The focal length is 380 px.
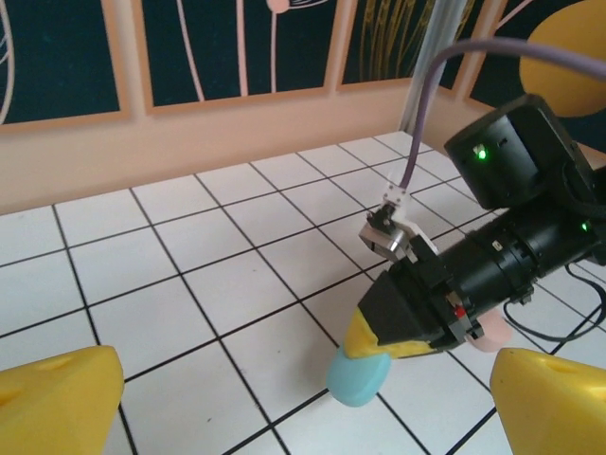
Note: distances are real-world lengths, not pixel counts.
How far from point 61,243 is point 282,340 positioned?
29.4 cm

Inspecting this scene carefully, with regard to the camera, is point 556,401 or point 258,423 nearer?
point 556,401

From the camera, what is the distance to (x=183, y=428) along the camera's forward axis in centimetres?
30.4

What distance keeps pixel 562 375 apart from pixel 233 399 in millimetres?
301

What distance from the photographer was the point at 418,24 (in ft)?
2.400

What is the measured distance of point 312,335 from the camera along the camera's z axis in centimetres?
39.2

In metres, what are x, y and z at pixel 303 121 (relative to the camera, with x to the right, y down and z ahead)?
(0.004, -0.200, 0.695)

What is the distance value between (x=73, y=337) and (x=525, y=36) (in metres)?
0.817

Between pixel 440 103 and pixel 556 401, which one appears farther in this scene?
pixel 440 103

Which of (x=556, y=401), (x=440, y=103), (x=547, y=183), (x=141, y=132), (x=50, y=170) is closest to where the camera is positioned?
(x=556, y=401)

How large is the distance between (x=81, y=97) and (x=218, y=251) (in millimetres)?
255

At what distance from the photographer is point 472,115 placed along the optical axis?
77.1cm

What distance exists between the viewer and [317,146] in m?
0.755

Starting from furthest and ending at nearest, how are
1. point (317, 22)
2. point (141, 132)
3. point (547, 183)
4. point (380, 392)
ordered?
1. point (317, 22)
2. point (141, 132)
3. point (380, 392)
4. point (547, 183)

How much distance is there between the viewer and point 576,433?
6.7 cm

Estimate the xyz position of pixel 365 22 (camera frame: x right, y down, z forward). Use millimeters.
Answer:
(114, -364, 654)

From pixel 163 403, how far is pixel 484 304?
0.893 ft

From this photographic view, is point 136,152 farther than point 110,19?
Yes

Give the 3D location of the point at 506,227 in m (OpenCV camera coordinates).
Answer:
(0.153, -0.001, 0.277)

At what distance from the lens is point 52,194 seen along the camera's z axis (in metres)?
0.501

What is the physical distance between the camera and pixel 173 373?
339mm

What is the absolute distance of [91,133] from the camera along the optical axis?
48.8cm

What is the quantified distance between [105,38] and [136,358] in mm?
369
